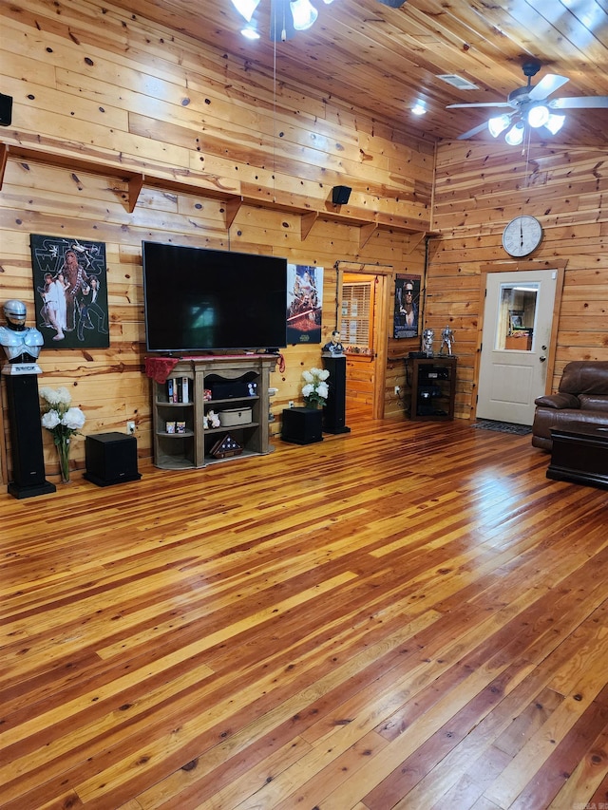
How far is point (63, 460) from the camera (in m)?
4.309
